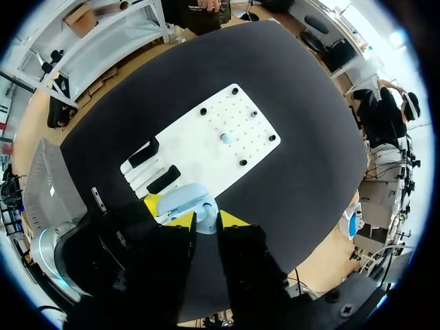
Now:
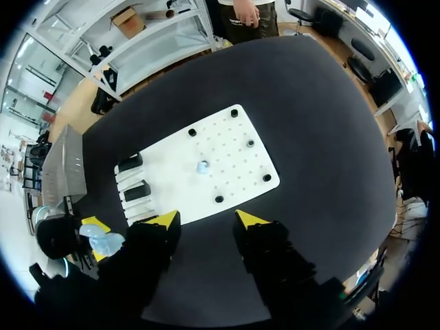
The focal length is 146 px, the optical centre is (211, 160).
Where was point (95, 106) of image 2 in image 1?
[52, 120]
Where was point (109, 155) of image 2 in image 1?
[108, 155]
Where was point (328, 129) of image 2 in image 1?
[303, 96]
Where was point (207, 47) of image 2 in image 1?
[158, 36]
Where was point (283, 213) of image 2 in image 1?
[288, 163]
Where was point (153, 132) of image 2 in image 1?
[158, 118]
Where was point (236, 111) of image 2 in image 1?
[236, 89]
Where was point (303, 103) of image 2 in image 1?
[281, 78]
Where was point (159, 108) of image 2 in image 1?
[156, 94]
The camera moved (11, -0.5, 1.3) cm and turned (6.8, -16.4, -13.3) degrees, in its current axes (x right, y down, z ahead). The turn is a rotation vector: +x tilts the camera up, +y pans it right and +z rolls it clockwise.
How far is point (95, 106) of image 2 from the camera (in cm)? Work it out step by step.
Same point in image 1: (52, 120)
Lens distortion: too large to triangulate
Depth by eye ≈ 120.7 cm
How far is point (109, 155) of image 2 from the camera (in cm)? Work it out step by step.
Same point in image 1: (108, 155)
Lens distortion: too large to triangulate
Depth by eye ≈ 29.2 cm
